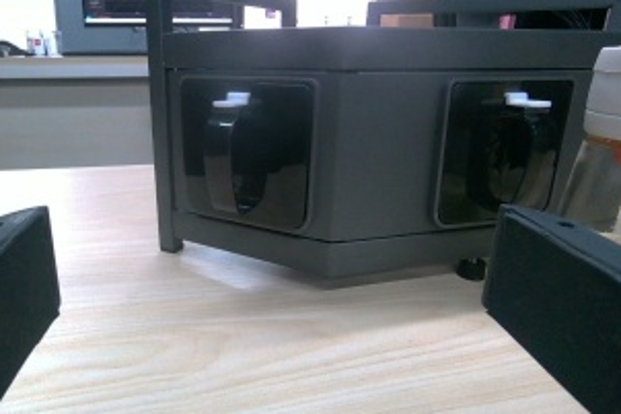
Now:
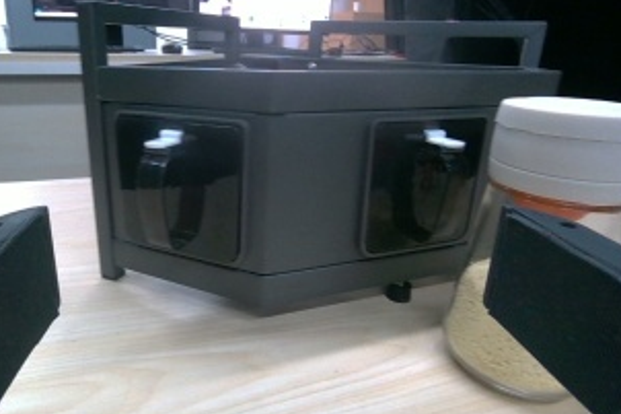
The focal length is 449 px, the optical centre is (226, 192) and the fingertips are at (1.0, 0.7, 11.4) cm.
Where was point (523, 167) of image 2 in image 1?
out of view
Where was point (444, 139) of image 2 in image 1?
[527, 101]
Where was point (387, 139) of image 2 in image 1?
[463, 103]
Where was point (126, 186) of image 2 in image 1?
[189, 154]
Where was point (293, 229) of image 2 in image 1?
[361, 194]
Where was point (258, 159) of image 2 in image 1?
[328, 119]
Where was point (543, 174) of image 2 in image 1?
out of view
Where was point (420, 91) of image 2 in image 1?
[501, 50]
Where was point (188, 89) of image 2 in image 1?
[255, 50]
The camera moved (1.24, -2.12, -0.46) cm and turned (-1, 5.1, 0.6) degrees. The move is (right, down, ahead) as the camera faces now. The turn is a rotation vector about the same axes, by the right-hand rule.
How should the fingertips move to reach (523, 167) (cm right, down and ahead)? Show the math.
In image 1: out of view, so can't triangulate
Depth by eye ~ 17.1 cm
Right of the camera = (x - centre x) * depth / focal length = (523 - 226) * 17.1 / 449 = 11.3 cm
Down from the camera = (y - centre y) * depth / focal length = (167 - 192) * 17.1 / 449 = -1.0 cm
From the fingertips = (right, down, depth) - fingertips = (11.3, -1.0, 17.1) - (1.0, 0.7, 11.4) = (10.3, -1.7, 5.7) cm
Would closing now pinch that exact spot? no
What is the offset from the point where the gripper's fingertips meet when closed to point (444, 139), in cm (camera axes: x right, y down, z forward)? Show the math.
In image 1: (527, 101)
Lens distortion: small
Without the rotation = (527, 101) rotated by (1, -5.1, -0.6) degrees = (472, 95)
Parallax in y = 95 - 139 = -44 px
Pixels from centre = 95 - 192 = -97 px
Depth = (focal length * move down - pixels from centre * move ahead) / parallax = (449 * (-2.12) - (-97) * (-0.46)) / (-44) = (-951.88 - 44.62) / (-44) = -996.5 / (-44) = 22.6 cm
Right of the camera = (x - centre x) * depth / focal length = (444 - 226) * 22.6 / 449 = 11.0 cm
Down from the camera = (y - centre y) * depth / focal length = (139 - 192) * 22.6 / 449 = -2.7 cm
From the fingertips = (right, down, depth) - fingertips = (11.0, -2.7, 22.6) - (1.0, 0.7, 11.4) = (10.0, -3.4, 11.2) cm
Would closing now pinch that exact spot? no
